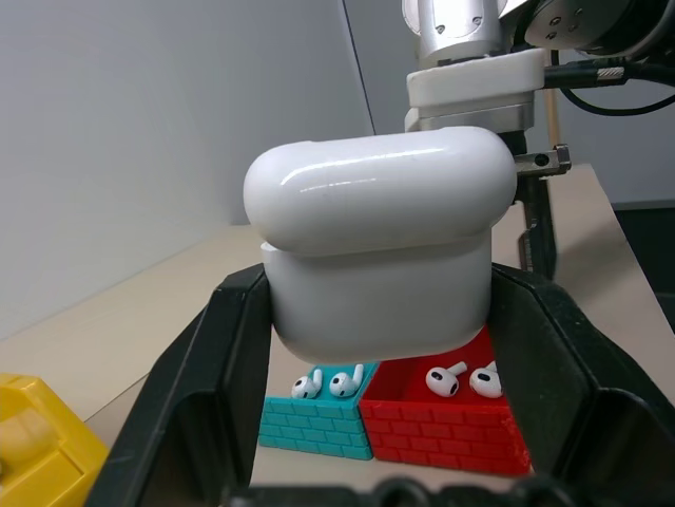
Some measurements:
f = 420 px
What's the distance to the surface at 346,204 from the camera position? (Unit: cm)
7.3 cm
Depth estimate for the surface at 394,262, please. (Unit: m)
0.084 m
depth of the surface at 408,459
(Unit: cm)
19.9 cm
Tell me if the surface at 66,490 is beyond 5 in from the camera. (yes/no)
yes
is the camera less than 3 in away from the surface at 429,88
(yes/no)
no
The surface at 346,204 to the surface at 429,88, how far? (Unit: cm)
10.4 cm
